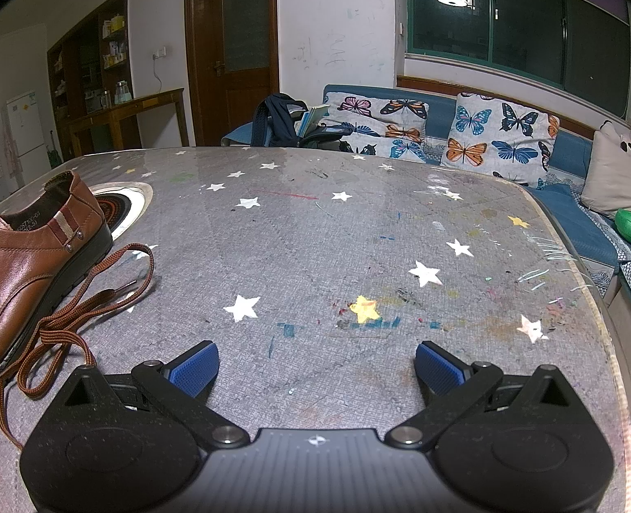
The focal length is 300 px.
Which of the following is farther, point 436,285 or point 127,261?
point 127,261

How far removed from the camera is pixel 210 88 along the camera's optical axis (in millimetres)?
2126

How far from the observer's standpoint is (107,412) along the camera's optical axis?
52 mm

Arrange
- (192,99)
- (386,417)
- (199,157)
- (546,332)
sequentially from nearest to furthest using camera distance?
1. (386,417)
2. (546,332)
3. (199,157)
4. (192,99)

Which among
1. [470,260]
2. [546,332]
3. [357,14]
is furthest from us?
[357,14]

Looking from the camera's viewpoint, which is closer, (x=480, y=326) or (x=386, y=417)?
(x=386, y=417)

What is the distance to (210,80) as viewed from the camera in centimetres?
208.5

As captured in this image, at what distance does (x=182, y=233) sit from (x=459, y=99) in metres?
1.59

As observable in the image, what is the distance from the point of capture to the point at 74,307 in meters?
0.16

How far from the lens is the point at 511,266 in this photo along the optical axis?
0.694ft

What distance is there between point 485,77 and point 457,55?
279 millimetres

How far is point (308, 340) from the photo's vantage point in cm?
15.9

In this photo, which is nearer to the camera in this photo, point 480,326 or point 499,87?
point 480,326

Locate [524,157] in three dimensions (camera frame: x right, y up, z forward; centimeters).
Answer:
(103.4, 50.8, 118.9)

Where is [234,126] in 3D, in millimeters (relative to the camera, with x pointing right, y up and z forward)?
(-685, 1114, 2362)

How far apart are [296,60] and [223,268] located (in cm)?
194.9

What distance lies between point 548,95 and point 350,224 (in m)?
2.44

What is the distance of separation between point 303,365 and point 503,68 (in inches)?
101.08

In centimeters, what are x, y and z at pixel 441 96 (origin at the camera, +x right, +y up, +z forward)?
(67.8, 87.7, 138.8)

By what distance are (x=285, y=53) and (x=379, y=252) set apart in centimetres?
197.7

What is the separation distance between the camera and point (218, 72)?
2107 millimetres

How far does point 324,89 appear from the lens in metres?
1.64

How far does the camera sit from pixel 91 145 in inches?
118.24
